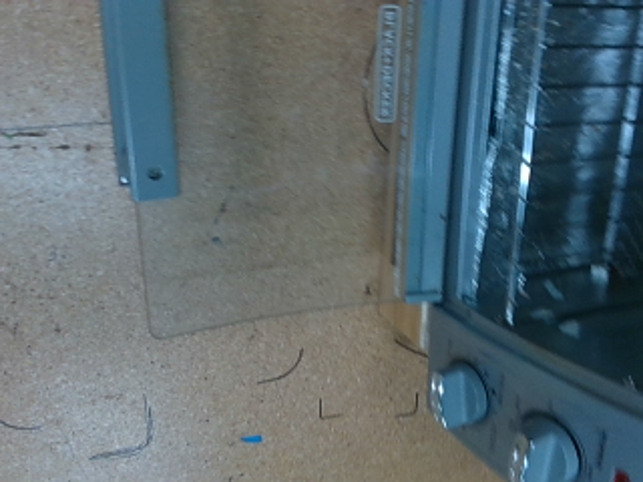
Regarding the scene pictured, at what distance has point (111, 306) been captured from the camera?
384 mm

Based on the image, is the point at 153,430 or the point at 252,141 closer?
the point at 252,141

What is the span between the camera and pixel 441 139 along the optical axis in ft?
1.140

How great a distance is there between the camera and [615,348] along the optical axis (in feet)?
1.002

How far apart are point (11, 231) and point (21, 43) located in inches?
4.08

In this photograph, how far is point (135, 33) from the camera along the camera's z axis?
11.11 inches

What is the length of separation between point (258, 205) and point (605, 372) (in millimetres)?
222

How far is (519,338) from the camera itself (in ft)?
1.062

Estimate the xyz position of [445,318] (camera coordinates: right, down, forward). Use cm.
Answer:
(6.8, 4.8, 36.9)

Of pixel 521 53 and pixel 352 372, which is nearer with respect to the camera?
pixel 521 53

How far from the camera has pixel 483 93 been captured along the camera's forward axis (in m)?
0.331

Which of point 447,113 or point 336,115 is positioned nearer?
point 447,113

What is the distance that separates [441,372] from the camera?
35.1cm

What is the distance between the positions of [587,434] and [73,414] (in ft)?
0.998

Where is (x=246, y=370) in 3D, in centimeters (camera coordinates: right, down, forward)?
(-6.0, 9.3, 43.2)

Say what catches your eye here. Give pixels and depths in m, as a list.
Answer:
- handle bar [139,91]: 0.290 m

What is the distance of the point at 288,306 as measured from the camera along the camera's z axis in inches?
16.82

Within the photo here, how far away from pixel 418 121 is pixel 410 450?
293 mm
